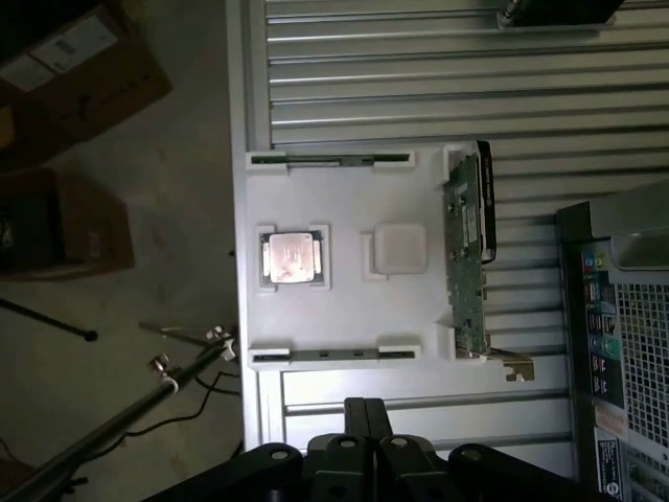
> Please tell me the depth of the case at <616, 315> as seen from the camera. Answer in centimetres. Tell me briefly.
Depth: 31.7 centimetres.
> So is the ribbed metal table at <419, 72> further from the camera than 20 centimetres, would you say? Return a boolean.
true
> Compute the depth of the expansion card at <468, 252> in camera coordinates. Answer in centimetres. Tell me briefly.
Maybe 31.3 centimetres.
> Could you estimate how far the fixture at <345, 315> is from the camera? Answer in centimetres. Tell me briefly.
36.5 centimetres, roughly.
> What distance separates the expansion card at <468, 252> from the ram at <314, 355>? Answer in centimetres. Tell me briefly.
Around 15.4 centimetres, point to point.
